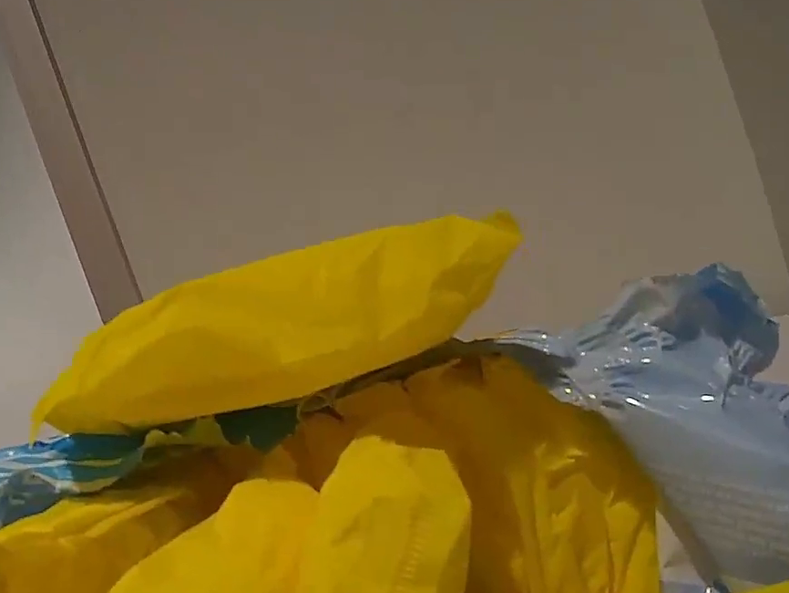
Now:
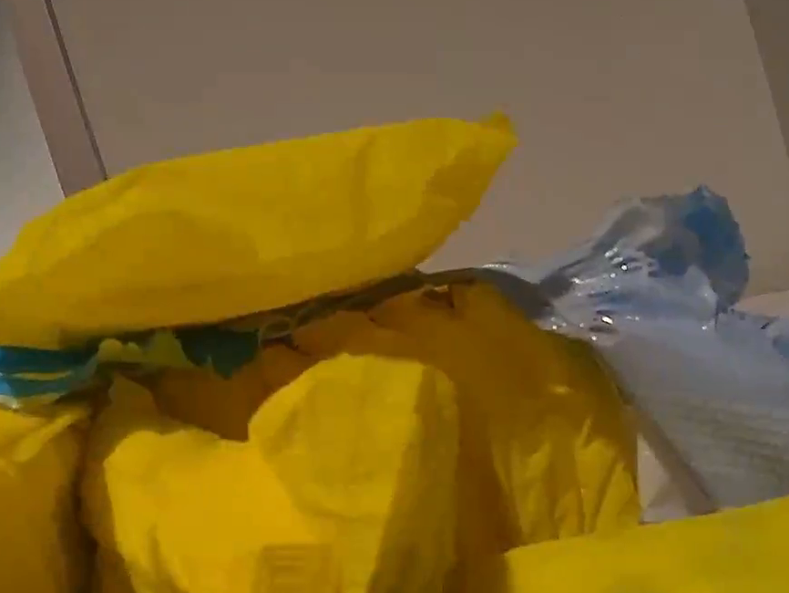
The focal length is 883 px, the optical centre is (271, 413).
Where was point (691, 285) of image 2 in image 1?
[705, 356]
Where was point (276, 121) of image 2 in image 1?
[277, 175]
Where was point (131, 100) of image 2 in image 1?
[137, 159]
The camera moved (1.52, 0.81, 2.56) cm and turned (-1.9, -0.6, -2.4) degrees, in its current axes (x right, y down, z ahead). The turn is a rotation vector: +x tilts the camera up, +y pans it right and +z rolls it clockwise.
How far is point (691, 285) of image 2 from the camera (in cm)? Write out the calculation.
Same point in image 1: (705, 356)
Lens distortion: too large to triangulate
Estimated depth: about 15.4 cm
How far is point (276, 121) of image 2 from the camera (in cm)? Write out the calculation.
Same point in image 1: (277, 175)
Lens distortion: small
Without the rotation = (277, 175) rotated by (1.9, 0.6, 2.4) degrees = (297, 144)
Disparity in y = 144 - 121 = 23 px
Pixels from centre = 144 - 413 = -269 px
Depth = (focal length * move down - pixels from centre * move ahead) / disparity = (883 * 0.81 - (-269) * 2.56) / 23 = (715.23 - (-688.64)) / 23 = 1403.87 / 23 = 61.0 cm
